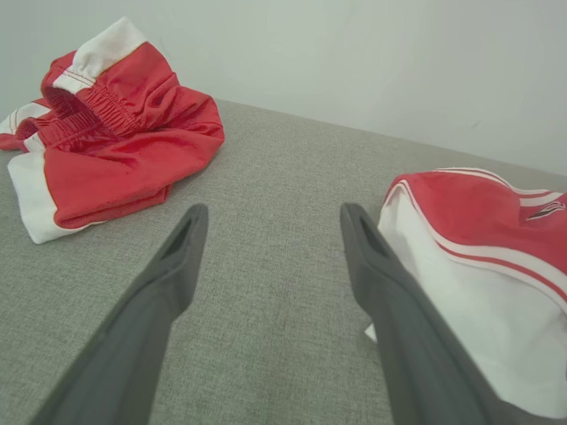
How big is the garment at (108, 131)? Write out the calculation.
Actual span ~ 14.9 cm
Edges: (16, 189), (181, 86)
Span in the image = sqrt((181 - 16)**2 + (189 - 86)**2) = 195 px
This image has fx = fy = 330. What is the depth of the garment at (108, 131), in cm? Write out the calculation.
Distance from the camera = focal length * actual span / span in the image = 330 * 14.9 / 195 = 25.2 cm
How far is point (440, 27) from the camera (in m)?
0.519
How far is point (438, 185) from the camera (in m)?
0.246
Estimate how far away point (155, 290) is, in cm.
7.8
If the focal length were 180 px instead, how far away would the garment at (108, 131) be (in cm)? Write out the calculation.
Distance from the camera = focal length * actual span / span in the image = 180 * 14.9 / 195 = 13.8 cm
